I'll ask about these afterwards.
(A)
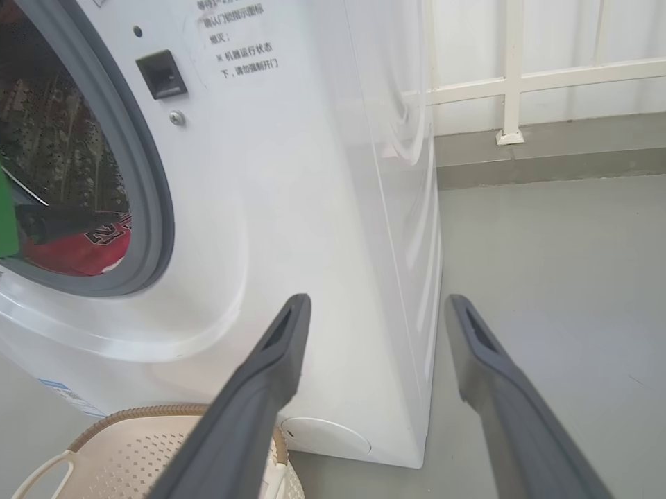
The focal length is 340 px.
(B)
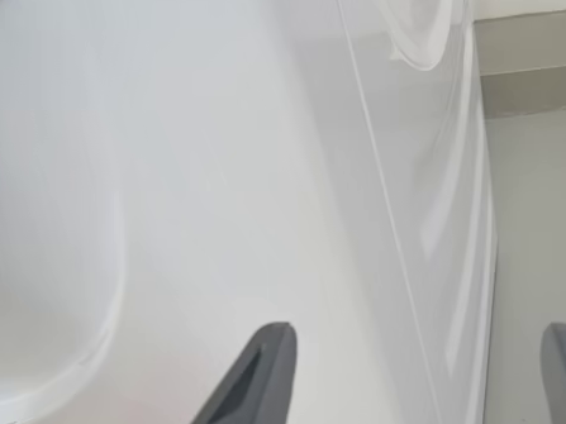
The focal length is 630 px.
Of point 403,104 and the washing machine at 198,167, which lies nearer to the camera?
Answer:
washing machine at 198,167
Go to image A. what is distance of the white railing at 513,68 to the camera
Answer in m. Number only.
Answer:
0.767
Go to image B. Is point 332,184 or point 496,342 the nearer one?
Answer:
point 332,184
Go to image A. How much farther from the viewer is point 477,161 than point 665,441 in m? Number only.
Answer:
0.511
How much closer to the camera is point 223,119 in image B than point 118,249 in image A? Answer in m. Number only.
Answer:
0.197
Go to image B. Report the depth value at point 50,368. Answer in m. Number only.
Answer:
0.336
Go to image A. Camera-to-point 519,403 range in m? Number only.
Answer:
0.060
